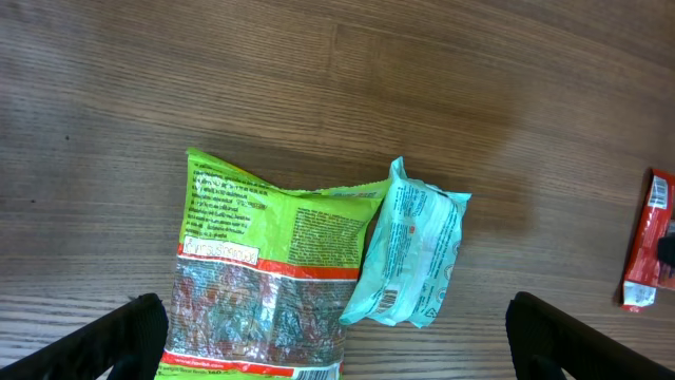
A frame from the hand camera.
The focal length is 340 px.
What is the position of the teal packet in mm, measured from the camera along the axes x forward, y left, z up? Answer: [248, -46, -69]
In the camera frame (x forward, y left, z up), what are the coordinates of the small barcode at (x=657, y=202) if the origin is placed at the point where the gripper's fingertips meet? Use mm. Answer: [268, -342, 22]
